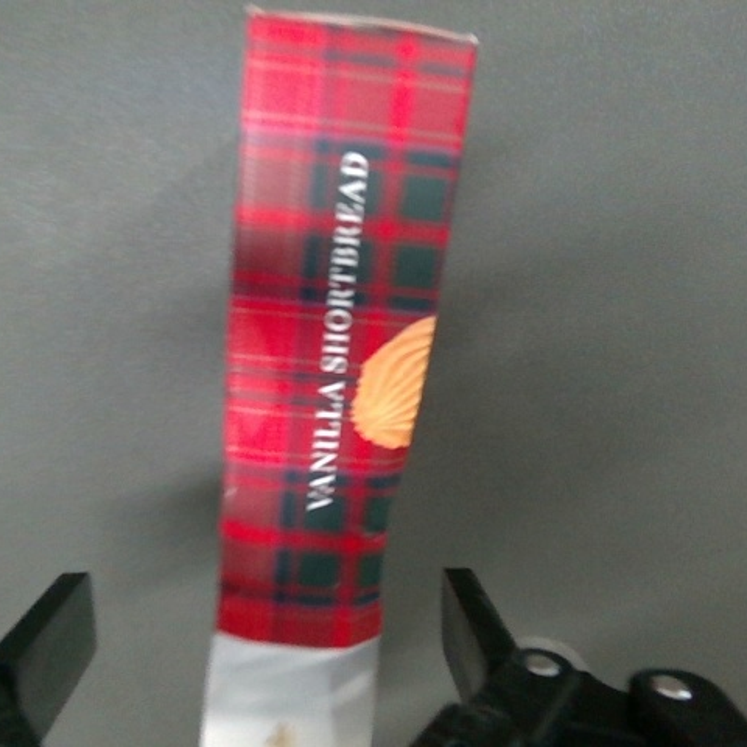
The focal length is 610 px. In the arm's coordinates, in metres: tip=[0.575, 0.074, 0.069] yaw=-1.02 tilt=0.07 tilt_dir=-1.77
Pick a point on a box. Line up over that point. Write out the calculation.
Box: pixel (343, 312)
Going straight down, the gripper lands at: (263, 574)
Gap right in the picture ≈ 0.019 m
Gap up in the picture ≈ 0.074 m
Picture right, in the arm's axes = (cos(yaw), sin(yaw)) = (cos(-1.02), sin(-1.02)) = (0.523, -0.852)
Picture up, in the arm's axes = (-sin(yaw), cos(yaw)) = (0.852, 0.523)
Move = gap right × picture right + gap up × picture up = 0.019 × (0.523, -0.852) + 0.074 × (0.852, 0.523) = (0.073, 0.023) m
Target = tip + move = (0.575, 0.074) + (0.073, 0.023) = (0.648, 0.097) m
Length of the move = √(0.073² + 0.023²) = 0.077 m
Lined up before the move (within 0.02 m)? 0.077 ≥ 0.02, so no
